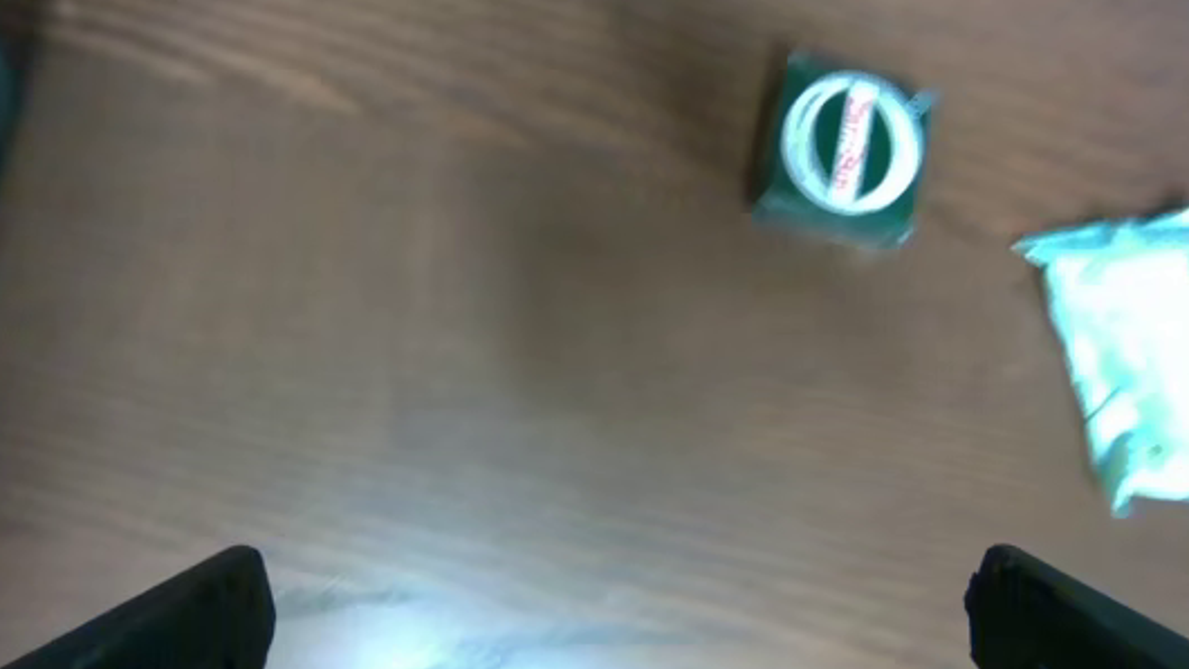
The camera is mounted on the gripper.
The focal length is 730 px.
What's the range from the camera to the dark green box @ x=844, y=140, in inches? The dark green box @ x=844, y=140 sits 11.4 inches from the camera.
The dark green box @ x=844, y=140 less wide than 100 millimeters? yes
